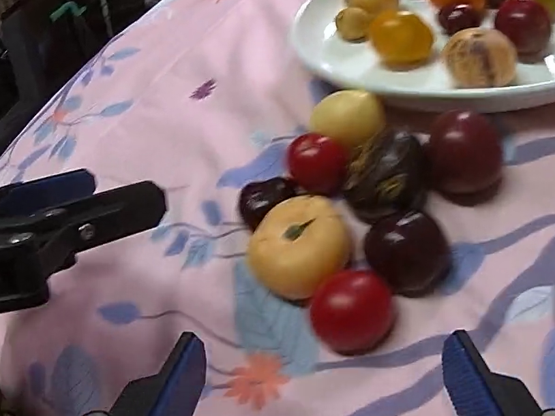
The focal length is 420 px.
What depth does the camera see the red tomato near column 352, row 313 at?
Looks like 0.148 metres.
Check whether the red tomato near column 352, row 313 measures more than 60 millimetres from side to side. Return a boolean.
false
